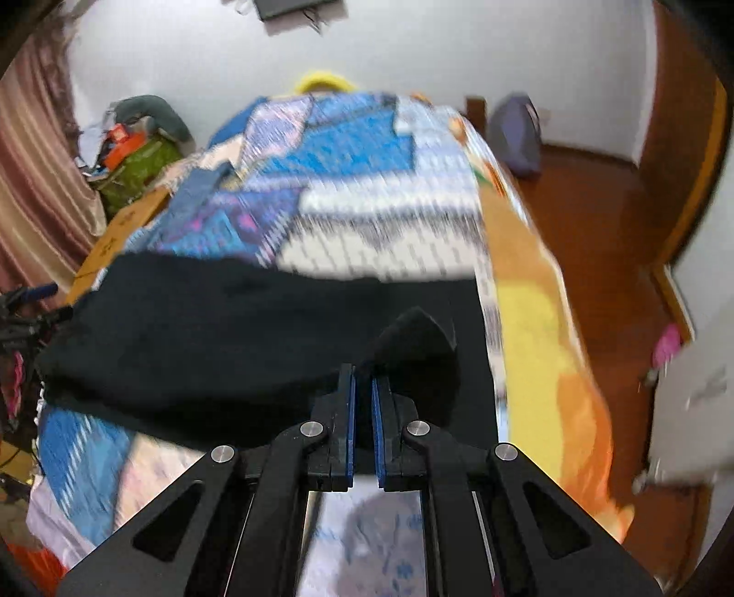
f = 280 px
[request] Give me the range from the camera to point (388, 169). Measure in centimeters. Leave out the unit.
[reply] 39.5
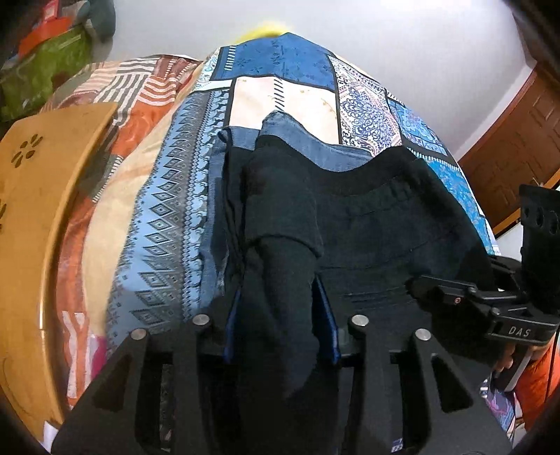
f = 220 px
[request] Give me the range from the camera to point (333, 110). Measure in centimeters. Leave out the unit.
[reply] 29.2
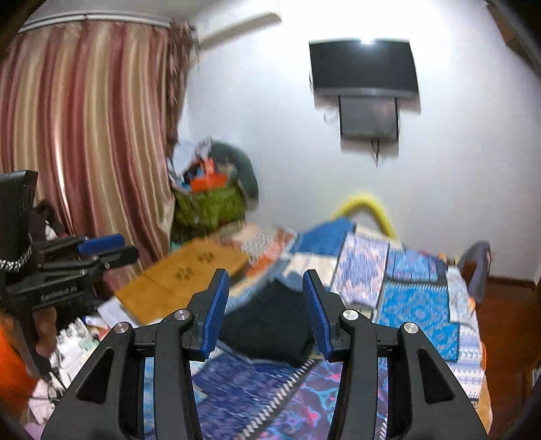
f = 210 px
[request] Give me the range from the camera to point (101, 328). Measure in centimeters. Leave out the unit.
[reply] 56.1
